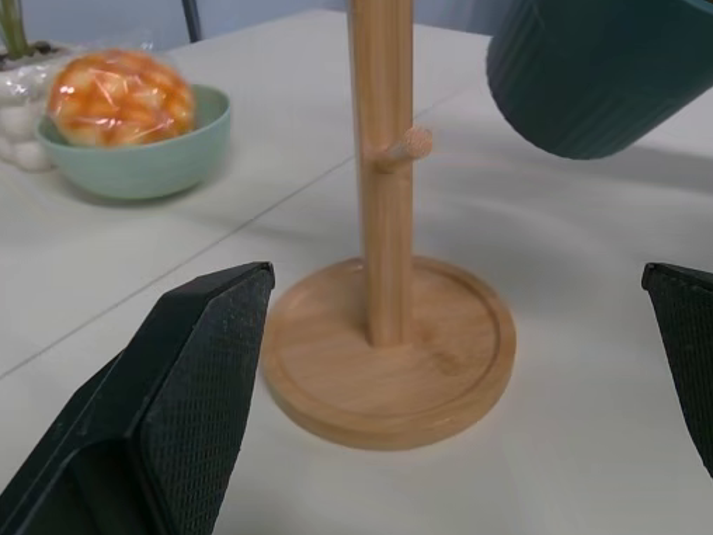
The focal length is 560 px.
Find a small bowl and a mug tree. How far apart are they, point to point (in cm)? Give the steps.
Small bowl: pixel (136, 157), depth ≈ 36.0 cm
Mug tree: pixel (383, 131), depth ≈ 21.2 cm
Offset in the image plane ≈ 16.9 cm
Depth offset = 36.0 - 21.2 = 14.8 cm
Total distance = sqrt(offset in the image plane^2 + depth offset^2) = sqrt(16.9^2 + 14.8^2) = 22.5 cm
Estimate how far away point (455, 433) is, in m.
0.24
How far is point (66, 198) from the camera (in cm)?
41.4
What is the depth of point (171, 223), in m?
0.39
